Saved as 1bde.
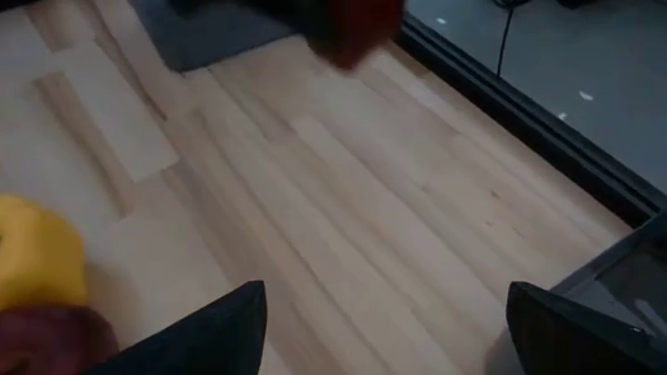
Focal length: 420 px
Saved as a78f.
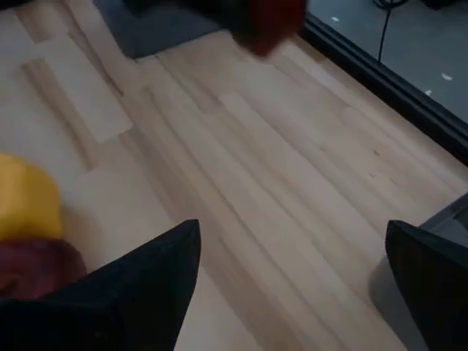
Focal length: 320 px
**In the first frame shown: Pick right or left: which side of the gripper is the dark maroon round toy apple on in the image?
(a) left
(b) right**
(a) left

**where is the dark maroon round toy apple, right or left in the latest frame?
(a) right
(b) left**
(b) left

